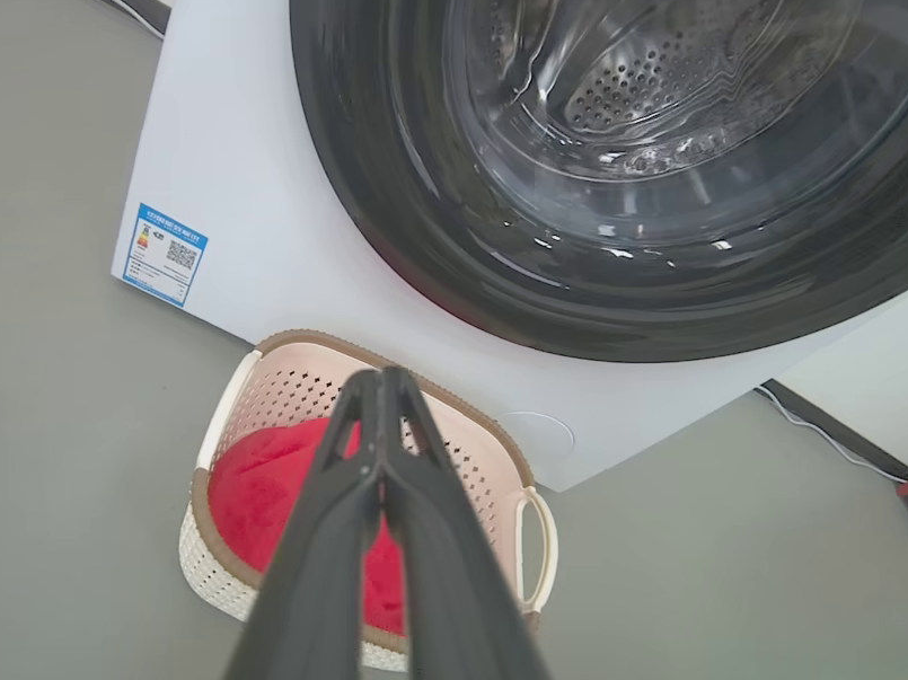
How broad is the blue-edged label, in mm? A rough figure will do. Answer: 75
